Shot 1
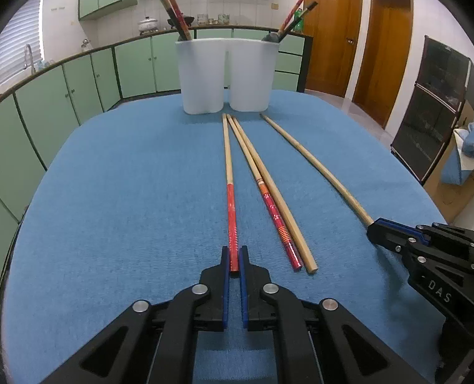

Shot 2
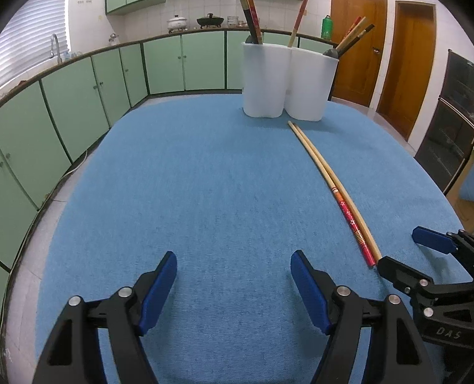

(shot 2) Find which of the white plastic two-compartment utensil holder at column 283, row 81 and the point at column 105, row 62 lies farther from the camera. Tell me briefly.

The point at column 105, row 62.

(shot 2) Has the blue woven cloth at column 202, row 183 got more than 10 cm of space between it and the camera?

yes

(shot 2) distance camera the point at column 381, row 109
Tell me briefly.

Estimated at 202.0 cm.

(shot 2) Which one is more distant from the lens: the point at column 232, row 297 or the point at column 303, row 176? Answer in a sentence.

The point at column 303, row 176 is deeper.

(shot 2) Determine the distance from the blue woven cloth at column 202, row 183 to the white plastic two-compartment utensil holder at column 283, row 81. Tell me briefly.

19.8 cm

